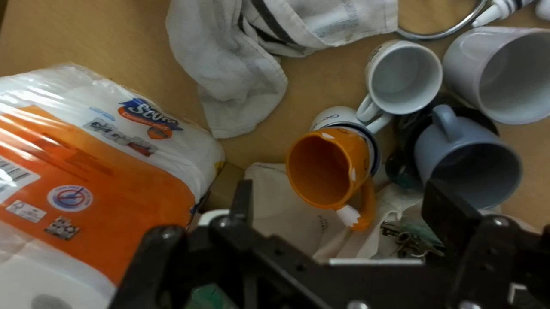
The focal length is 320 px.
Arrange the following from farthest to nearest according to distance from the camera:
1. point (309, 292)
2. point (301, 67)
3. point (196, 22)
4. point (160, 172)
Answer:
point (301, 67), point (160, 172), point (196, 22), point (309, 292)

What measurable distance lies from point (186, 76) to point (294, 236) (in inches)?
11.20

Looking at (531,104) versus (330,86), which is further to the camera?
(330,86)

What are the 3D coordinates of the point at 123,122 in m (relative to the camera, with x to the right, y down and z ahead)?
(-0.199, -0.043, 0.409)

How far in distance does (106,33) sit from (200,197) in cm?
27.4

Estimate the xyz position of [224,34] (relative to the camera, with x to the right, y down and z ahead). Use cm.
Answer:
(-5.2, -12.1, 31.4)

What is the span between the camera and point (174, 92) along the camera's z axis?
470 mm

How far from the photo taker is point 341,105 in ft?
1.474

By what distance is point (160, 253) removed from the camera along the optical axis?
0.321 feet

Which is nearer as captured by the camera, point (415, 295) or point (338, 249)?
point (415, 295)

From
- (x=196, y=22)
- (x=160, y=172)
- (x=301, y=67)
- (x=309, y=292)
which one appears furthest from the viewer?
(x=301, y=67)

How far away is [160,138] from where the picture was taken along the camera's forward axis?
417 mm

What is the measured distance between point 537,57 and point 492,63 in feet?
0.178

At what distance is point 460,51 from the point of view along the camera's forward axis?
364 millimetres

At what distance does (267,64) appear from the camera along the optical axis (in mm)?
340

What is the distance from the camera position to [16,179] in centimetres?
27.8

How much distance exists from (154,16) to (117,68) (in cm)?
9.7

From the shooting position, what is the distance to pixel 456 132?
0.316m

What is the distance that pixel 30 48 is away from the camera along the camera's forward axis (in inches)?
18.41

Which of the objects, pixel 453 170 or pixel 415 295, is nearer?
pixel 415 295

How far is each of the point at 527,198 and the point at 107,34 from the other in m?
0.645

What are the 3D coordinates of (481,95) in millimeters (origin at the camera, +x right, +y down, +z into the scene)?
(247, -73, 382)

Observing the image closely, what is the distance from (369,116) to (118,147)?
0.299 m
